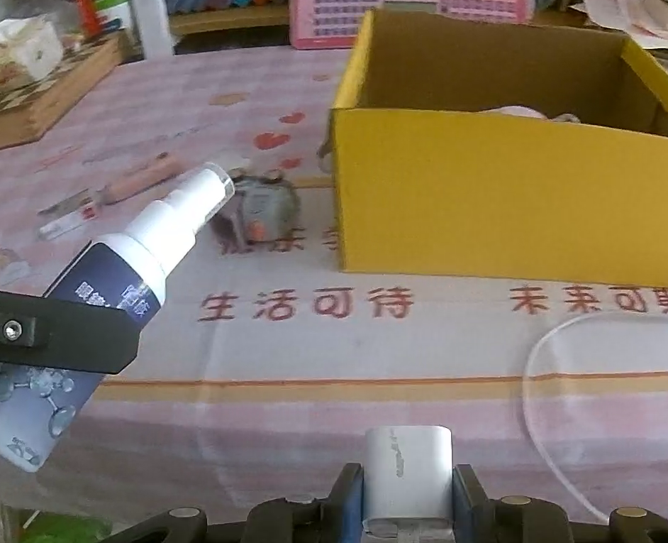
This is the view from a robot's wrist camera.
the spot at pixel column 177, row 436 observed depth (cm) = 27.8
the spot at pixel column 309, row 459 or the spot at pixel column 330, row 275 in front = spot at pixel column 309, row 459
nearer item, the spot at pixel column 648, row 250 vs the spot at pixel column 625, row 116 = spot at pixel column 648, row 250
the spot at pixel column 459, row 180 z-depth (cm) = 28.9
the spot at pixel column 568, row 370 camera depth (cm) = 27.8
the spot at pixel column 309, row 459 / the spot at pixel column 330, row 275 distance (cm) = 12.5
true distance the spot at pixel column 177, row 436 to the spot at pixel column 648, row 250 (cm) = 31.1
